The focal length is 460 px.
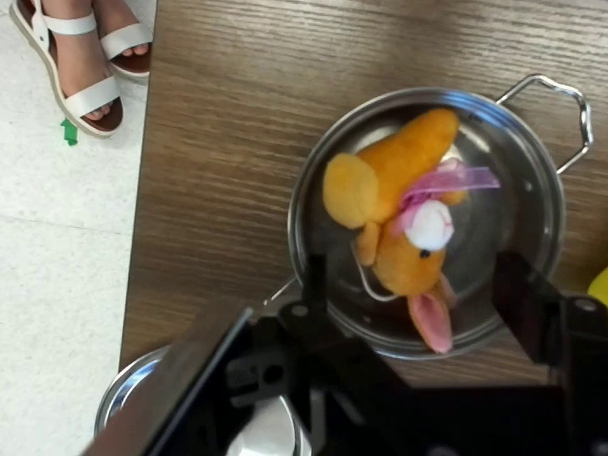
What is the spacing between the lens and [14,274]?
1.014 meters

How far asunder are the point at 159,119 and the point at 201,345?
0.438 ft

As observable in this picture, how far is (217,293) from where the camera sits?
8.58 inches

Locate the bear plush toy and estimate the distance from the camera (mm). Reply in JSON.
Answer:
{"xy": [401, 166], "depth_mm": 163}

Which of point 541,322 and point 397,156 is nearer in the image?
point 541,322

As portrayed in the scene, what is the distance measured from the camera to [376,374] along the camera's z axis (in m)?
0.087

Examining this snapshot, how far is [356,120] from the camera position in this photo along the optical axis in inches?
7.33

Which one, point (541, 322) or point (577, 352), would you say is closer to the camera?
point (577, 352)

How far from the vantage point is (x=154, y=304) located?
220mm

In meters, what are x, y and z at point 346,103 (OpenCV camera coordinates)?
(0.019, -0.055, 0.204)

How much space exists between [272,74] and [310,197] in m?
0.057

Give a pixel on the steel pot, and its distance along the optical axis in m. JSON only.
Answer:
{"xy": [506, 234], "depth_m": 0.199}

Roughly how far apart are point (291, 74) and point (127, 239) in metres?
0.872

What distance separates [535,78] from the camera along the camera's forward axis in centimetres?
19.5

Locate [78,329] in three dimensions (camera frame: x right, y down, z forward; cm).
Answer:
(-47.4, 21.4, 102.0)

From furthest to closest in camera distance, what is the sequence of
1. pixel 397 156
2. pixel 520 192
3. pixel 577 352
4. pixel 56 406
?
1. pixel 56 406
2. pixel 520 192
3. pixel 397 156
4. pixel 577 352

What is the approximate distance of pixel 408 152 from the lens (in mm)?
165

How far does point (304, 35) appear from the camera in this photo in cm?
20.1

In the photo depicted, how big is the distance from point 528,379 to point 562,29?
161 mm
